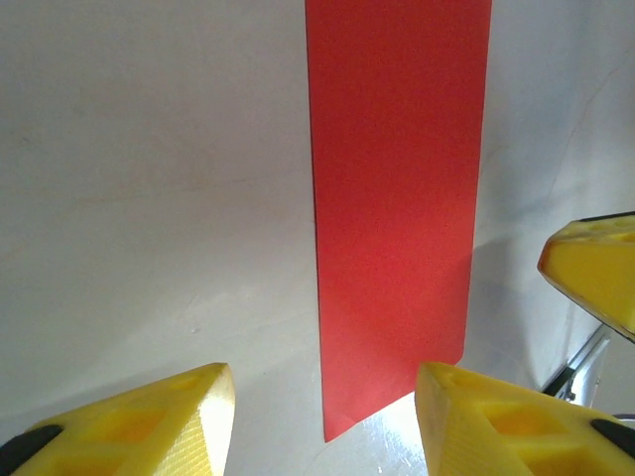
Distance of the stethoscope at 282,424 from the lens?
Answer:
Not in view
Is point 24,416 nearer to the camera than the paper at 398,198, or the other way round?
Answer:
Point 24,416
